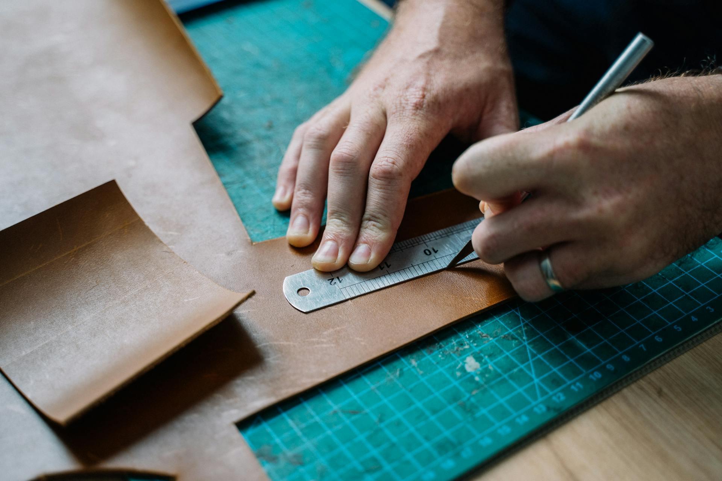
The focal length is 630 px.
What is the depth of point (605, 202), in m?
0.250
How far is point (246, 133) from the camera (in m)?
0.417
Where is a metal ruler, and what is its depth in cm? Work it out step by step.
Location: (386, 273)
Edges: (287, 299), (482, 218)
Span in pixels = √((482 − 287)² + (299 − 218)²) = 211 px
Real span ≈ 10.3 cm
Distance from the camera = focal length × real span / span in pixels = 630 × 10.3 / 211 = 30.8 cm
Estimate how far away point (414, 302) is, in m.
0.293
